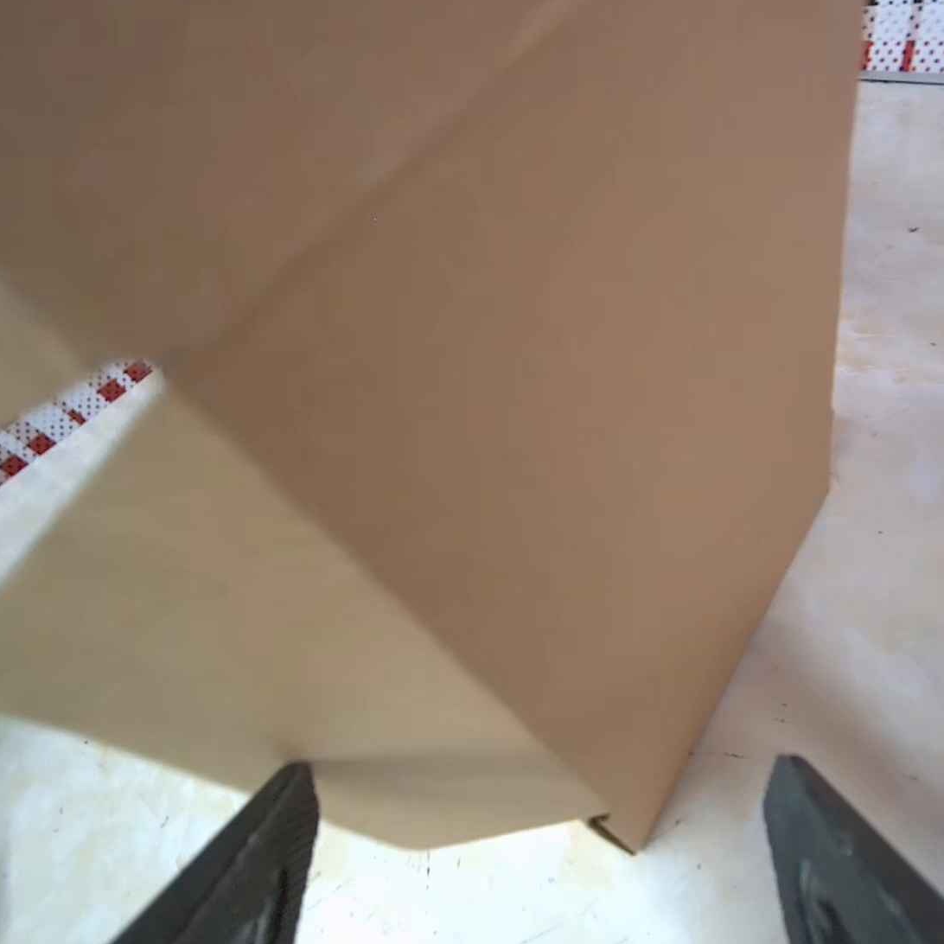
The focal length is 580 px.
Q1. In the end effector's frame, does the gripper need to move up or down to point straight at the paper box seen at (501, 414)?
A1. Go up.

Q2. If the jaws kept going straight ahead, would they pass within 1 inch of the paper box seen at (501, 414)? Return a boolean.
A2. false

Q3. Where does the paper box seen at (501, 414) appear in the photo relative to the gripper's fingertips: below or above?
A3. The paper box seen at (501, 414) appears above the gripper's fingertips in the photo.

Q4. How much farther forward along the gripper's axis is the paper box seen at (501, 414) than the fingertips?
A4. It's 6 millimetres.

